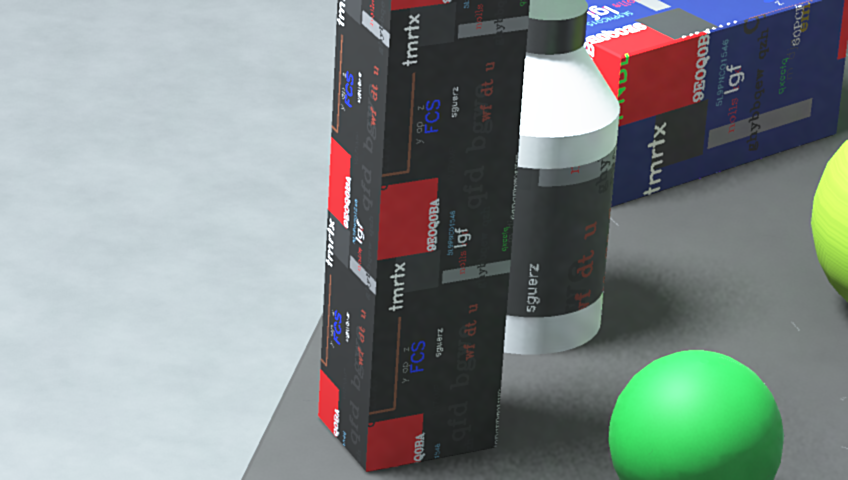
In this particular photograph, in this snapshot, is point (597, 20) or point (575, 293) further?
point (597, 20)

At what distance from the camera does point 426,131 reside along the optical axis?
103.7 centimetres

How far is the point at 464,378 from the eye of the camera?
1.087 metres

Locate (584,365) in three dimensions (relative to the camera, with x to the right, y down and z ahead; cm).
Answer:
(5.7, 4.5, 116.2)

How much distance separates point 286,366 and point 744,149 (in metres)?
1.358

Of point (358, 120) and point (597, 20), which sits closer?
point (358, 120)

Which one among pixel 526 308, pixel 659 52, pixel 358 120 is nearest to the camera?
pixel 358 120

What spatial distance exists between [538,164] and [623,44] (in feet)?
0.458

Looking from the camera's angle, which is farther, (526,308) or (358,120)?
(526,308)

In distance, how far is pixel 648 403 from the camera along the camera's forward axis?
1.043 meters

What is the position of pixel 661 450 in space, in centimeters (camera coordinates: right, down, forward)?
(7.5, 6.7, 103.7)

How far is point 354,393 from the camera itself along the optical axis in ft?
3.558

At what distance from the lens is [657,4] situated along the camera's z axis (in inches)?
51.08

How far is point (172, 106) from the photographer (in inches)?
121.69

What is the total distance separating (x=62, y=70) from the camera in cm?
315.2

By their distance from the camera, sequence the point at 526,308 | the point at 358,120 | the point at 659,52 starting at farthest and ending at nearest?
the point at 659,52
the point at 526,308
the point at 358,120

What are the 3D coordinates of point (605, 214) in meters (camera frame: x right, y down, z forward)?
(0.064, -0.009, 1.161)

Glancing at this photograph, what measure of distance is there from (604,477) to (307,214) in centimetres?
181.7

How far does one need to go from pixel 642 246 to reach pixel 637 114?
5.4 centimetres

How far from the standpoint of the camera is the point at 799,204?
129.1cm

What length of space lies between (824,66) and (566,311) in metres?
0.223

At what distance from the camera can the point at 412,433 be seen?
108.7 cm

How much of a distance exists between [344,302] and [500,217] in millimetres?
61
